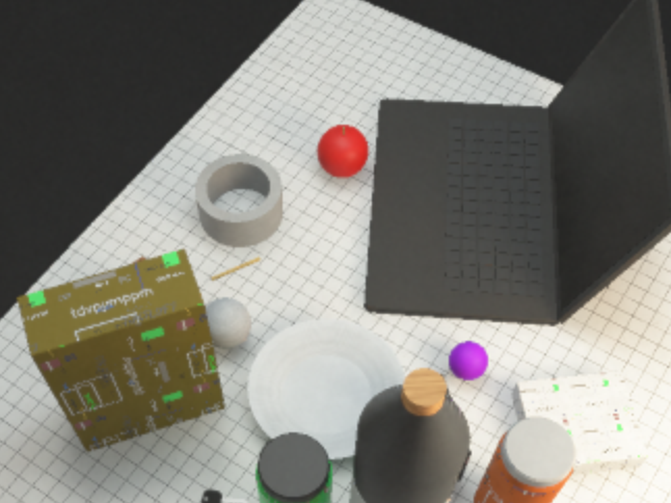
I want to know how far the ball seen at (468, 360) is from the box seen at (125, 350). (in cm) Tell me briefly.
Somewhere around 37 cm.
Depth of the box seen at (125, 350) from the viewer, in cm? Tell me briefly.
It's about 78 cm away.
Ranking the ball seen at (468, 360) and point (524, 46) by distance from the camera, which comes out farther? Tell me briefly.
That would be point (524, 46).
How far away does the plate seen at (320, 381) sit from the point where this was shot, in cm? Tell me briefly.
It's 95 cm away.
Is point (345, 159) more than 180 cm from where the picture was taken? Write 1 for yes and 0 for no.
0
